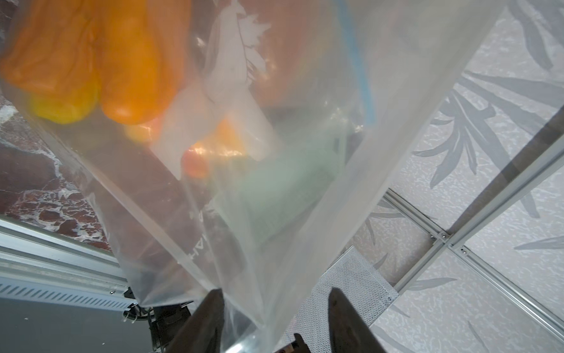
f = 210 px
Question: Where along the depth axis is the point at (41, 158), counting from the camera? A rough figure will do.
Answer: 27 cm

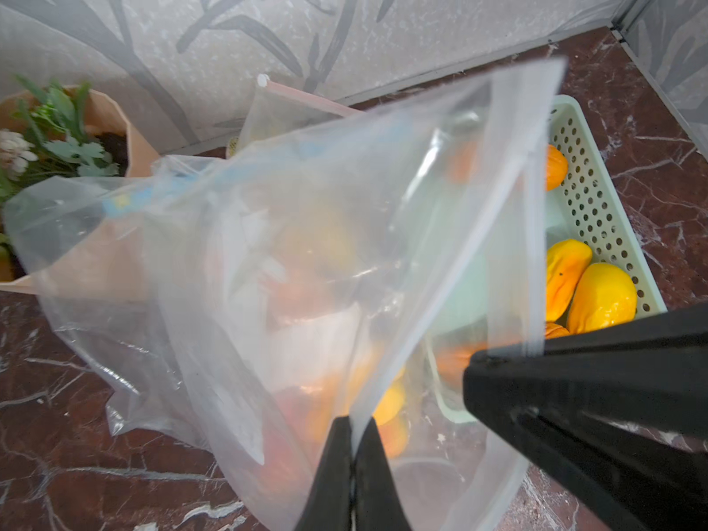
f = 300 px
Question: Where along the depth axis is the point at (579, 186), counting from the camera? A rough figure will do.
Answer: 40 cm

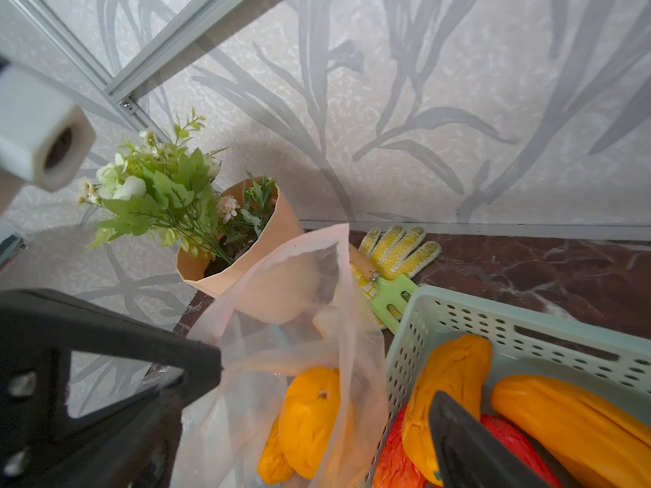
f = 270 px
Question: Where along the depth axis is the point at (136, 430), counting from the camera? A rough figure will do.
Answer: 7 cm

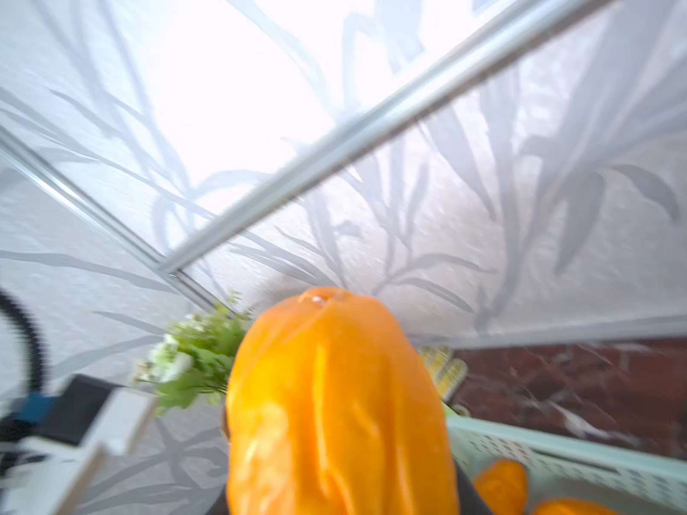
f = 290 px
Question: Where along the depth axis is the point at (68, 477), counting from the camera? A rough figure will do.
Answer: 15 cm

